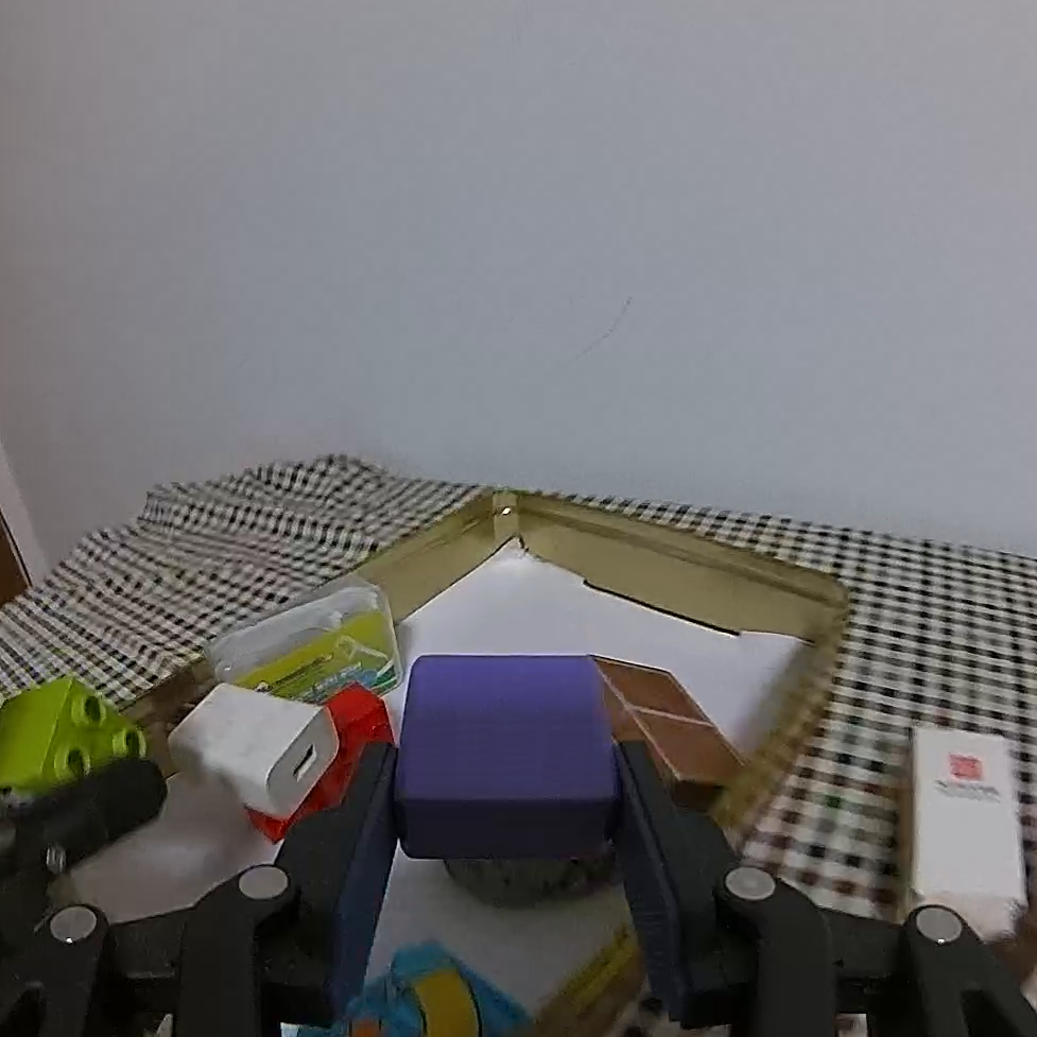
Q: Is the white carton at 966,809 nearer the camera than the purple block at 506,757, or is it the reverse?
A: the purple block
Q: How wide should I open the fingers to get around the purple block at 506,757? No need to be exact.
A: 4 cm
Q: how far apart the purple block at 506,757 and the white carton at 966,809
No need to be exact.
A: 16 cm
